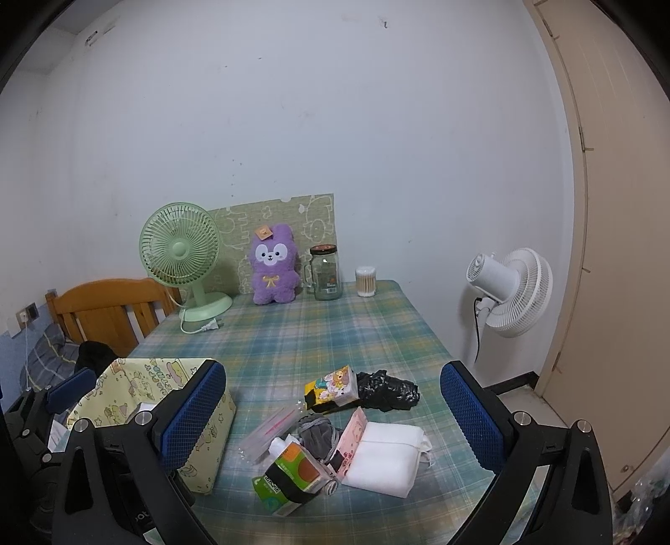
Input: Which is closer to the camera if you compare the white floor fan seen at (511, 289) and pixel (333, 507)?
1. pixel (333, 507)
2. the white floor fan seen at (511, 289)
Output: 1. pixel (333, 507)
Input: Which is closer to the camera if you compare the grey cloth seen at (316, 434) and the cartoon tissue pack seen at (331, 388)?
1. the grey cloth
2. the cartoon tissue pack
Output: 1. the grey cloth
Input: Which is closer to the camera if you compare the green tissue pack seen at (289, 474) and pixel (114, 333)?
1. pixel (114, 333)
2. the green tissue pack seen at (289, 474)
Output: 2. the green tissue pack seen at (289, 474)
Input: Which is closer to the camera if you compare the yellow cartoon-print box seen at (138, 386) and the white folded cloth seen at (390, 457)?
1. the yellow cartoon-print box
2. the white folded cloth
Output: 2. the white folded cloth
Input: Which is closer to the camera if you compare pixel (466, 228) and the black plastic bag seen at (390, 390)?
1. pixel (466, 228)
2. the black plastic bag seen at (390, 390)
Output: 2. the black plastic bag seen at (390, 390)
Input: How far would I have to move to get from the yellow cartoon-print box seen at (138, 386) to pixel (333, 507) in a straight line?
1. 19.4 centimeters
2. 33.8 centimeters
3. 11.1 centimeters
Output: 2. 33.8 centimeters
